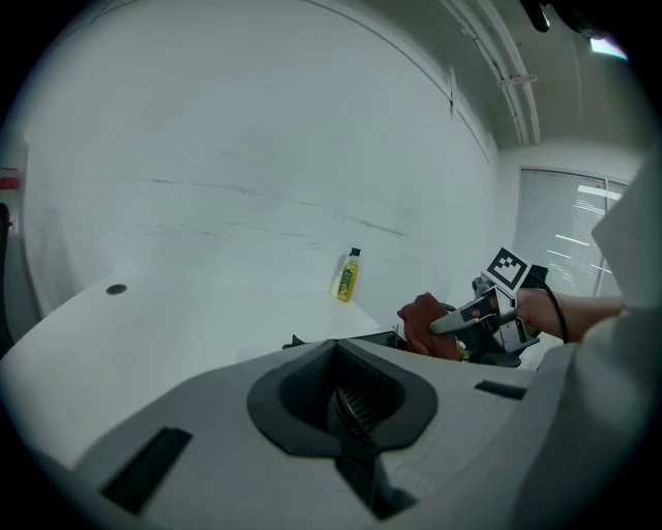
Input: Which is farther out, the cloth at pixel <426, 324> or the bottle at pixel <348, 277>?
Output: the bottle
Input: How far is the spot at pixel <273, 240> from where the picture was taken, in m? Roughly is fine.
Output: about 0.49 m
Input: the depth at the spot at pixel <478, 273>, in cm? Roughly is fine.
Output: about 148 cm
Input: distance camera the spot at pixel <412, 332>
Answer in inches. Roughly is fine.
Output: about 10 in
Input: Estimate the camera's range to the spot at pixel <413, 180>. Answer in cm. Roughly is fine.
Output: about 67 cm
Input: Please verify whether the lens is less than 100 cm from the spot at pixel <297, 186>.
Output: yes
